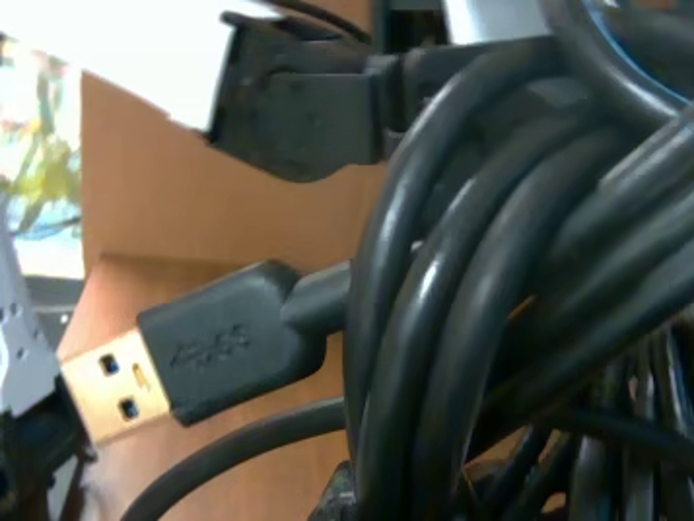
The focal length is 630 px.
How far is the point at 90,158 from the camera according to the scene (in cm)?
95.2

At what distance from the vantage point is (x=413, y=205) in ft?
0.280

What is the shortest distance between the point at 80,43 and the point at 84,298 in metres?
0.650

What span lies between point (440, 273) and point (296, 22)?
0.228m

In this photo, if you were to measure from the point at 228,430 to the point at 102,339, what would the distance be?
0.734 feet

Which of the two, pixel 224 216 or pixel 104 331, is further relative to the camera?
pixel 224 216

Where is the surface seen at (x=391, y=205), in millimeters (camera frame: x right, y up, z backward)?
(6, 8, -87)

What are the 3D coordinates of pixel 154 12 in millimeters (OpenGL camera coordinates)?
(-81, 105, -280)

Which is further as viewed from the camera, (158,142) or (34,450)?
(158,142)

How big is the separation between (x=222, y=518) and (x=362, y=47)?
474 mm

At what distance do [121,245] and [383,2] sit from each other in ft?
2.786

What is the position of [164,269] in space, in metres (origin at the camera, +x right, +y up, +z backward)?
(-0.274, -0.014, -0.994)

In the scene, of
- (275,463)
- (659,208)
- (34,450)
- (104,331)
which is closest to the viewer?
(659,208)

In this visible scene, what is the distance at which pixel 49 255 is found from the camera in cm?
254.4

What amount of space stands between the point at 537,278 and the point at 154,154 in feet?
3.092

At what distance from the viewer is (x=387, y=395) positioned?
0.079 meters

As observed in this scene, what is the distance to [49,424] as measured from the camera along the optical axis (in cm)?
45.5

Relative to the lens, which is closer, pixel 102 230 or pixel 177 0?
pixel 177 0

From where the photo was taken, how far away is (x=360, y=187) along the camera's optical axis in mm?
1019

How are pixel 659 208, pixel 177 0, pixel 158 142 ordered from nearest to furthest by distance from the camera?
pixel 659 208 < pixel 177 0 < pixel 158 142

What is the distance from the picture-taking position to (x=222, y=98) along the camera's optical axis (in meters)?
0.273

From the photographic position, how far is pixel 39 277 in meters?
2.538

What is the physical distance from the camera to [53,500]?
562mm
